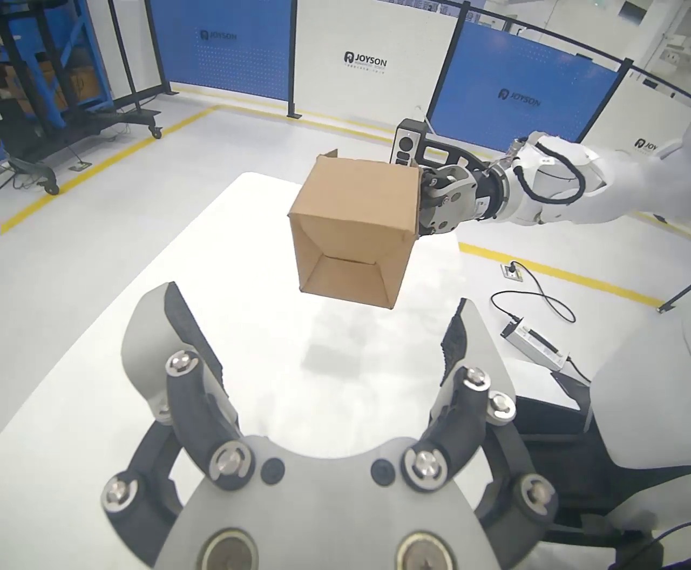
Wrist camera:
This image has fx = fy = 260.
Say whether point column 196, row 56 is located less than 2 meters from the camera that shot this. no
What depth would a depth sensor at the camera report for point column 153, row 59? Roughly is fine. about 2.6 meters
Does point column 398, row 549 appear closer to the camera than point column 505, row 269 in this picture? yes
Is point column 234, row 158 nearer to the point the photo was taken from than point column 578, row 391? no
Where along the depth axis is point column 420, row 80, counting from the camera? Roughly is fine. about 2.4 meters
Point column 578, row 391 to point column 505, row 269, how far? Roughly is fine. about 1.1 meters
